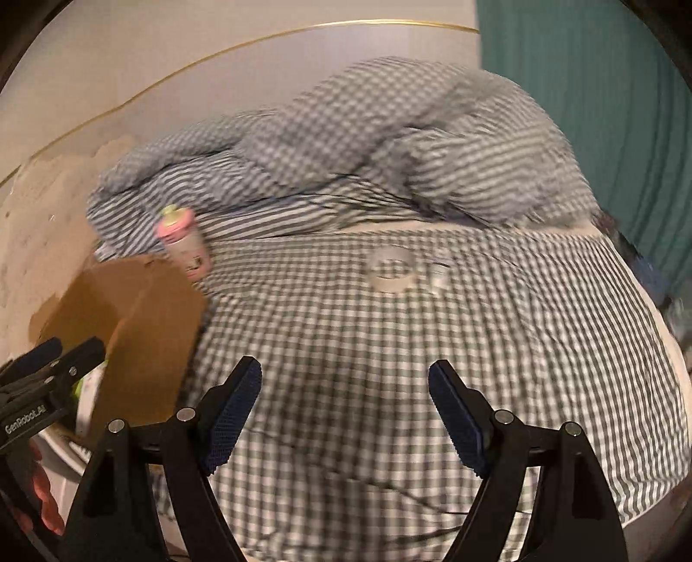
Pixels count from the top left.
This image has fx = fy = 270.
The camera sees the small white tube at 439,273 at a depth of 40.6 cm.
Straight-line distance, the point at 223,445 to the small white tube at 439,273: 39.4 cm.
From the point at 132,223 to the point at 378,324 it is 64.9 cm.
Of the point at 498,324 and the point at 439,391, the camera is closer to the point at 439,391.
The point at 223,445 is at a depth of 6.7 cm.
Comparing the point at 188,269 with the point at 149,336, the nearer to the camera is the point at 149,336.
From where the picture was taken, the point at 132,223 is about 50.8 cm away.
